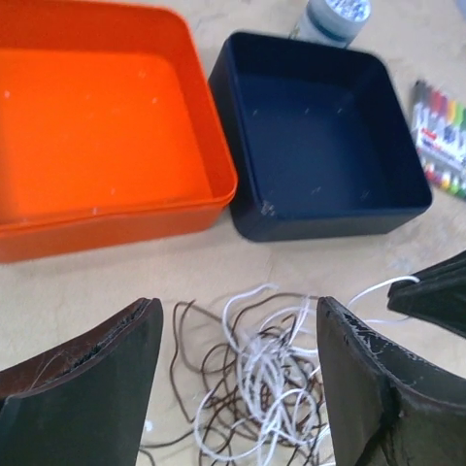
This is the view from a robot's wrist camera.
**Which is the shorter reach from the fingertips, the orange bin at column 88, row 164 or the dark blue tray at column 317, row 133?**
the orange bin

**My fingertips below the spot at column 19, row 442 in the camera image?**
no

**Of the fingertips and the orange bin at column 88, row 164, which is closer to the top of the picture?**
the orange bin at column 88, row 164

